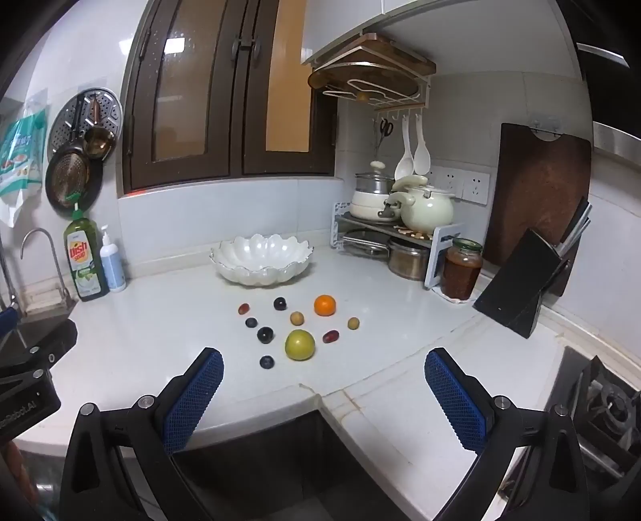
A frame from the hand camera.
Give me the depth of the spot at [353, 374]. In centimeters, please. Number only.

35.0

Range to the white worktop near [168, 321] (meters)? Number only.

0.433

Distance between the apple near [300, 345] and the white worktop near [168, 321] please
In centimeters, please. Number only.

29.7

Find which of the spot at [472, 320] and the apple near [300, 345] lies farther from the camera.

spot at [472, 320]

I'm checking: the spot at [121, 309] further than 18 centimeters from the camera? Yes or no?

yes

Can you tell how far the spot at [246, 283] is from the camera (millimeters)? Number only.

564

